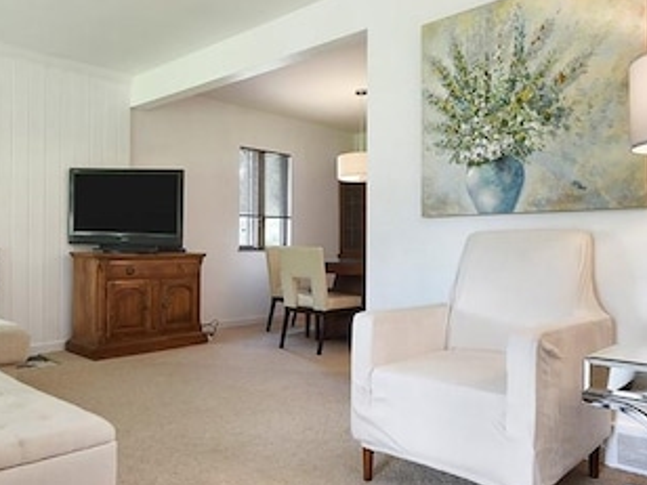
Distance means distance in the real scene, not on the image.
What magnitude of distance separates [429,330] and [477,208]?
26.4 inches

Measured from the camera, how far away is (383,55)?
3.01 m

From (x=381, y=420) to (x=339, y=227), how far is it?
511cm

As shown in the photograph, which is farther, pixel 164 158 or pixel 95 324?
pixel 164 158

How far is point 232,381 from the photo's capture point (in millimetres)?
3496

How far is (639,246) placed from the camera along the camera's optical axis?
2218 mm

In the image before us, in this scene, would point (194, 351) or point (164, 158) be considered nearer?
point (194, 351)

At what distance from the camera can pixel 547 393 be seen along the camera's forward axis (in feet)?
5.45

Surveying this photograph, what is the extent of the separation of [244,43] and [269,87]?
126 centimetres

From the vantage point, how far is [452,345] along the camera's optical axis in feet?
7.74

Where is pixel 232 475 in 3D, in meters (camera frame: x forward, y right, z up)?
(2.09, -0.34, -0.86)

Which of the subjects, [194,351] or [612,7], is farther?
[194,351]

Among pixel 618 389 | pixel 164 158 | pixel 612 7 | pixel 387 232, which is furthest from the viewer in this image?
pixel 164 158

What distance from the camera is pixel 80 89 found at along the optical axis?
14.6 ft

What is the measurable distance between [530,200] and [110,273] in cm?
298

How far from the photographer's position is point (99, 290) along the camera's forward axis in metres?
4.07

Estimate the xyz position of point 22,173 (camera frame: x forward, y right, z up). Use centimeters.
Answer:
(413, -227, 52)

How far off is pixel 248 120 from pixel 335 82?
1320mm

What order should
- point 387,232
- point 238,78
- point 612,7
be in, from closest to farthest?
point 612,7 < point 387,232 < point 238,78

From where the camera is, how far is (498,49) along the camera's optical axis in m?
2.56

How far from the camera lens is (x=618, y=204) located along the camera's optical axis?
2.23 metres

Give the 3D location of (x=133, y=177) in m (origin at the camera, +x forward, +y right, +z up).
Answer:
(4.46, -1.53, 0.52)

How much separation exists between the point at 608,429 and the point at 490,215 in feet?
3.19
